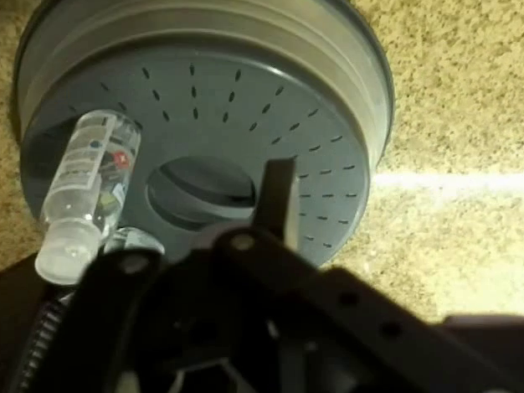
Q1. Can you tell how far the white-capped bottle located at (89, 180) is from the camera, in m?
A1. approx. 0.292 m

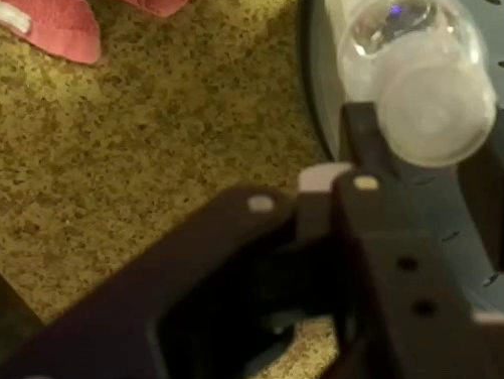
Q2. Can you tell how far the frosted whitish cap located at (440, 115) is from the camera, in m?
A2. approx. 0.152 m

